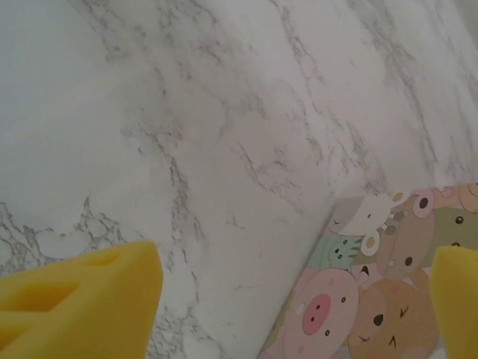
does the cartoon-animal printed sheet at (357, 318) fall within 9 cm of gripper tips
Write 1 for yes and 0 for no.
0
